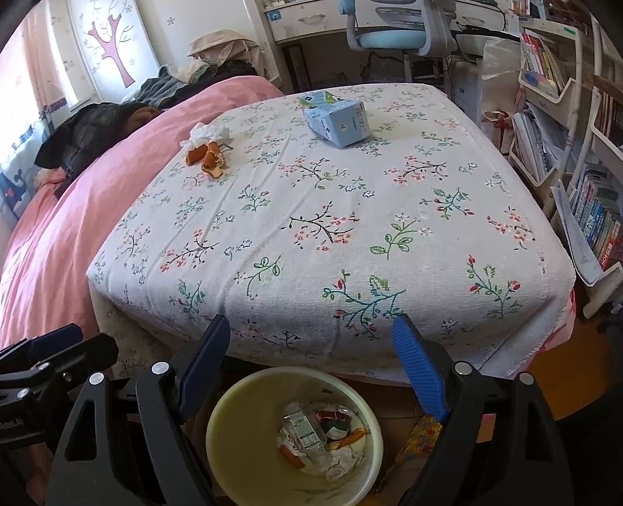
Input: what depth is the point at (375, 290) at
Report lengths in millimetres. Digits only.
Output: 134
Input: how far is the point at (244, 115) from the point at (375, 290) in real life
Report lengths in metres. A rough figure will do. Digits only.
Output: 0.47
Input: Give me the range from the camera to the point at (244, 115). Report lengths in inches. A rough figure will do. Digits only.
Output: 18
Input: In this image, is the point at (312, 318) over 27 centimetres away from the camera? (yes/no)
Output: No.
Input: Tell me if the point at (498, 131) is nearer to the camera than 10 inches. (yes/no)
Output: No.
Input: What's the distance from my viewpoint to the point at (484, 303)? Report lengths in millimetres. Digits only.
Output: 115
